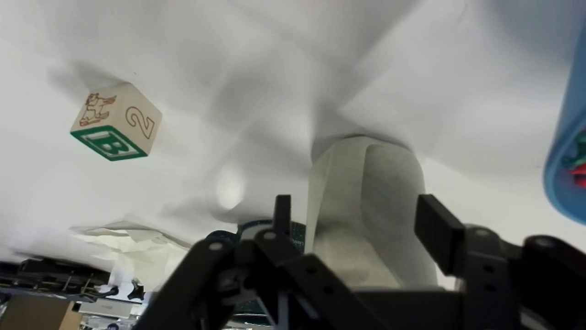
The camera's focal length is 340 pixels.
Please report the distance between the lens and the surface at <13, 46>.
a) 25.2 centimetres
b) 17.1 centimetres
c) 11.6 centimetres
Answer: b
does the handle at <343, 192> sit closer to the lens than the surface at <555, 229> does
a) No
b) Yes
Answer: b
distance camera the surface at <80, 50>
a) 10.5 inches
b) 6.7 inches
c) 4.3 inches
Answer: b
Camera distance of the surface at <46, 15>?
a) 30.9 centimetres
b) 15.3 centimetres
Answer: b
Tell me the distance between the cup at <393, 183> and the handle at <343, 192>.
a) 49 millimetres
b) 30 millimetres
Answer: b
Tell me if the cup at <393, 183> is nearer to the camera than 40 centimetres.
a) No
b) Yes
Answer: b
